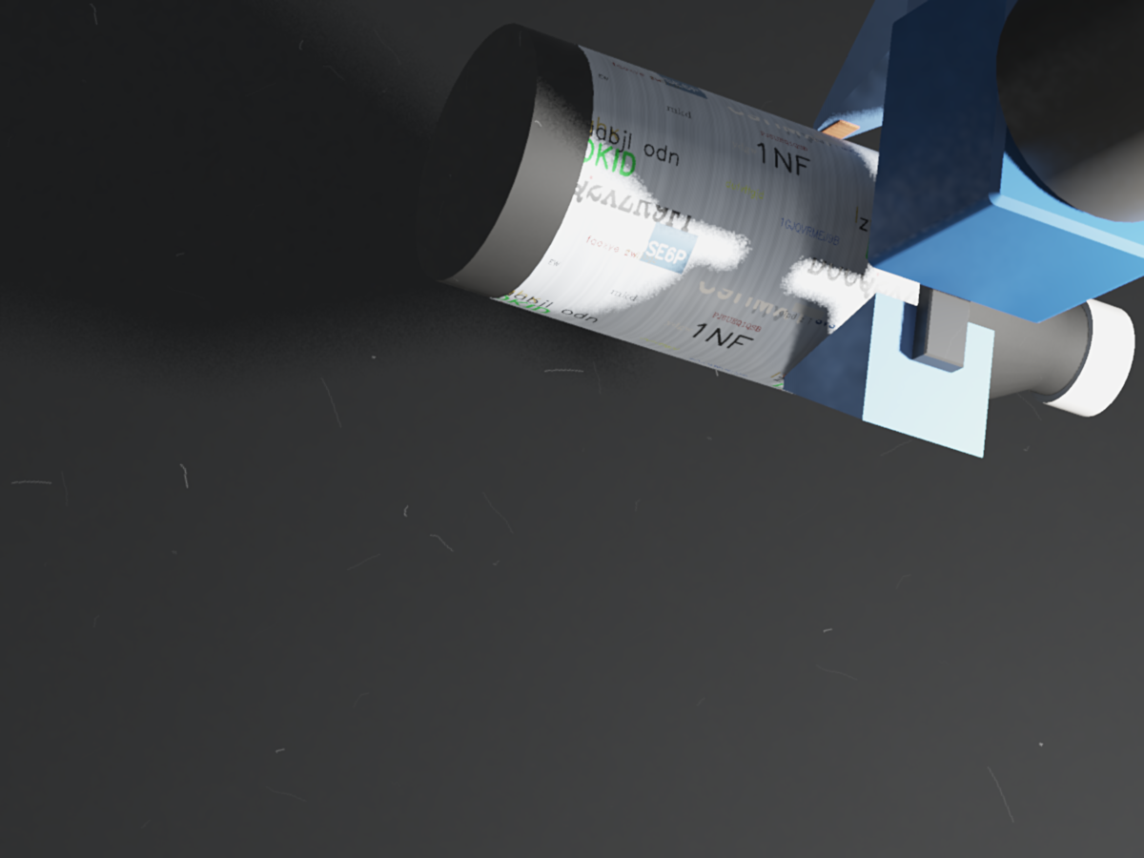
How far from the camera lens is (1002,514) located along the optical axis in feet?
3.375

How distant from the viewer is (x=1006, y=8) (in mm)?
662

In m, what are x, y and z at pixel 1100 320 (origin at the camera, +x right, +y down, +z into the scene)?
(0.137, -0.028, 0.792)

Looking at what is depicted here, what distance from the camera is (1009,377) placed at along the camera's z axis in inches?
30.62

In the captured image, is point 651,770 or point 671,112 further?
point 651,770

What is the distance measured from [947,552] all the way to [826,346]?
0.310 m

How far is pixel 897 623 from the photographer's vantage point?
101.3 cm

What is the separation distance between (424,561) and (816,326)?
30.7 centimetres

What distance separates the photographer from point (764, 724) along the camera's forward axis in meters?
1.000

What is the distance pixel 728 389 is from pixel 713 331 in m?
0.307

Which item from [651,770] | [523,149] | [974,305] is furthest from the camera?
[651,770]

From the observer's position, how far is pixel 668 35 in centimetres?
110.0

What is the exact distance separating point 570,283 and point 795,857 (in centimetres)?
31.9

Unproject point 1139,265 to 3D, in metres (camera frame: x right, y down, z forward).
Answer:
(0.124, -0.036, 0.667)

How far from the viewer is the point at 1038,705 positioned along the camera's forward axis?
100.2 cm

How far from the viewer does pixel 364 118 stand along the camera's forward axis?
42.79 inches

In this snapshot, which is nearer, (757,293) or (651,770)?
(757,293)

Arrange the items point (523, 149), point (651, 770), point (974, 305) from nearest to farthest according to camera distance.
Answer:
1. point (523, 149)
2. point (974, 305)
3. point (651, 770)

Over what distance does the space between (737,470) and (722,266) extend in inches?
12.27

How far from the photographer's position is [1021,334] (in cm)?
77.0

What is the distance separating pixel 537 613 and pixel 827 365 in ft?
1.019

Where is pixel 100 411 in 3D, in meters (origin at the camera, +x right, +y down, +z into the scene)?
(-0.161, -0.006, 1.042)
